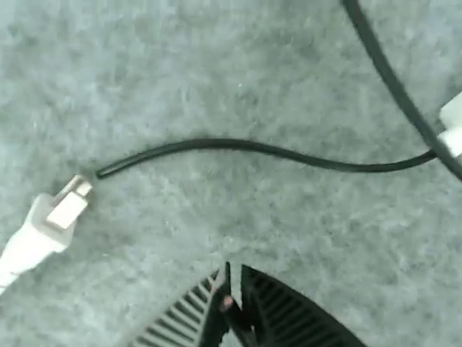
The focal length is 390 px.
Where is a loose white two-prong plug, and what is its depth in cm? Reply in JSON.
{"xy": [43, 230], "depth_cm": 11.8}
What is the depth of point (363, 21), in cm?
11.2
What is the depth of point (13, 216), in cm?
12.3
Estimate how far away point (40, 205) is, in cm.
12.0
